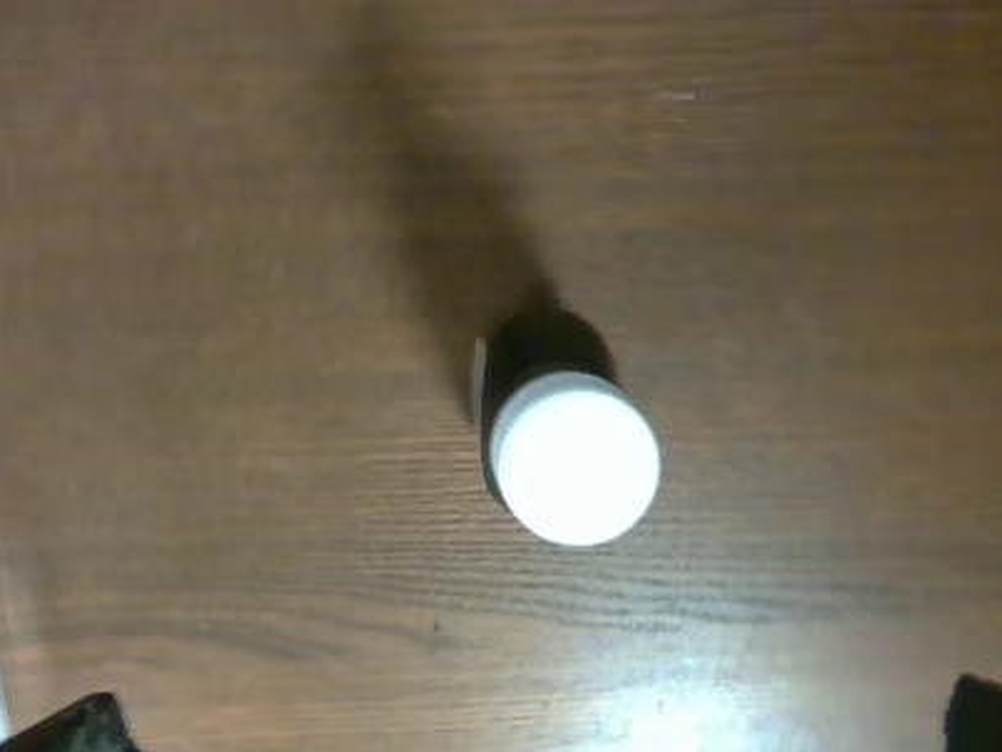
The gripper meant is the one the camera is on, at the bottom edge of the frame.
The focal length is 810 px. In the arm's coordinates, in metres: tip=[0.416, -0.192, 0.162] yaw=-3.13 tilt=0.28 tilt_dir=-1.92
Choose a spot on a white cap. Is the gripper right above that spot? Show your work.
White cap: pixel (576, 460)
Going straight down, the gripper lands at: (457, 464)
Error right in the picture ≈ 0.017 m
Error up in the picture ≈ 0.023 m
Picture right, in the arm's axes = (cos(yaw), sin(yaw)) = (cos(-3.13), sin(-3.13)) = (-1.000, -0.012)
Picture up, in the arm's axes = (-sin(yaw), cos(yaw)) = (0.012, -1.000)
Move = error right × picture right + error up × picture up = 0.017 × (-1.000, -0.012) + 0.023 × (0.012, -1.000) = (-0.017, -0.023) m
New position = tip + move = (0.416, -0.192) + (-0.017, -0.023) = (0.399, -0.215) m
Distance to move = √((-0.017)² + (-0.023)²) = 0.029 m
Lined up (within 0.02 m)? 0.029 ≥ 0.02, so no
